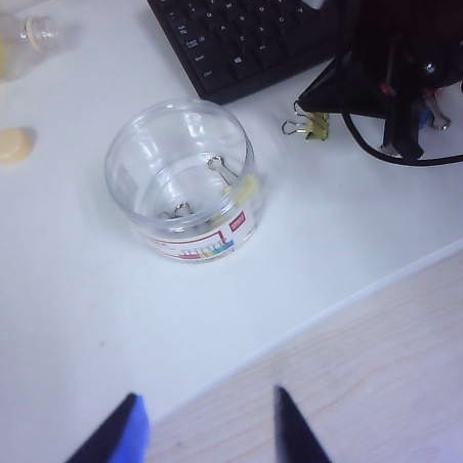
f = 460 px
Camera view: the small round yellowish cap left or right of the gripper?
Left
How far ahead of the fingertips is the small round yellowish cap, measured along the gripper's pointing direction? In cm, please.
32.1 centimeters
